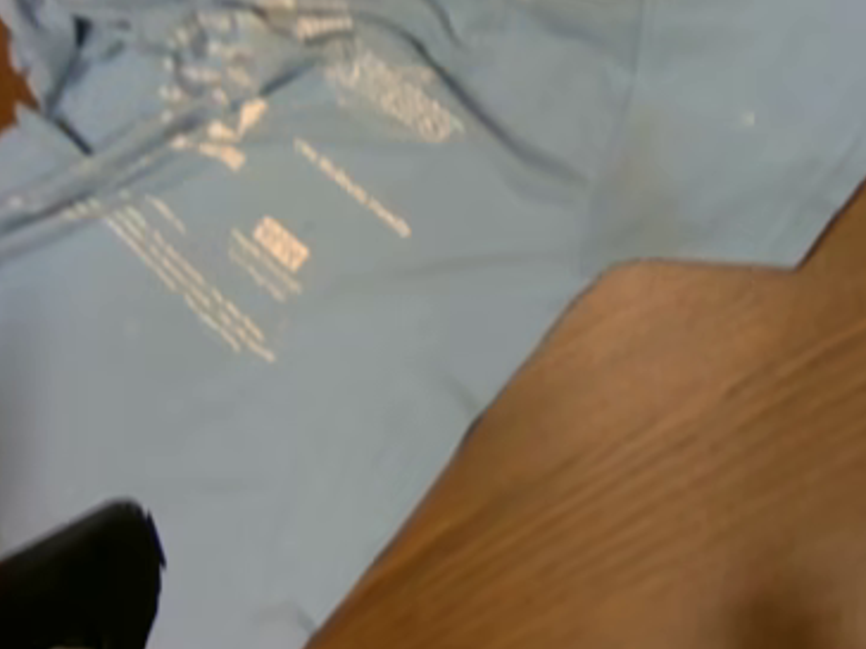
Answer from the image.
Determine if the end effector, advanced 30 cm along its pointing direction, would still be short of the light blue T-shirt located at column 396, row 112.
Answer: yes
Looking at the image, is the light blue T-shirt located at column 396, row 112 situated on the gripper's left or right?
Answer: left
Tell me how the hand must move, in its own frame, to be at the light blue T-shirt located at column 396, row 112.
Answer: left 7.8 cm, down 4.2 cm and forward 39.6 cm
